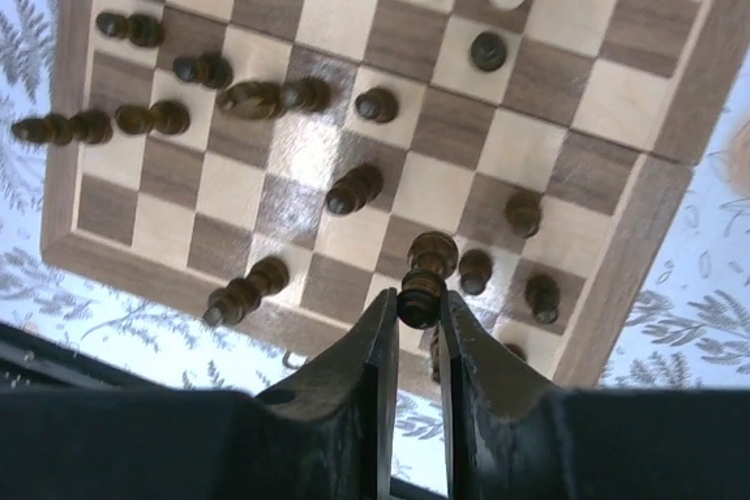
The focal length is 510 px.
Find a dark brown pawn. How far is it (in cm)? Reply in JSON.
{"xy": [144, 30], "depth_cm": 21.6}
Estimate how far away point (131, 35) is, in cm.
21.1
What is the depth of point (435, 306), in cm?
14.5
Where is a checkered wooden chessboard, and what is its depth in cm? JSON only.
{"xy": [172, 214], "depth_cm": 24.9}
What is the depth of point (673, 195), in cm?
21.2
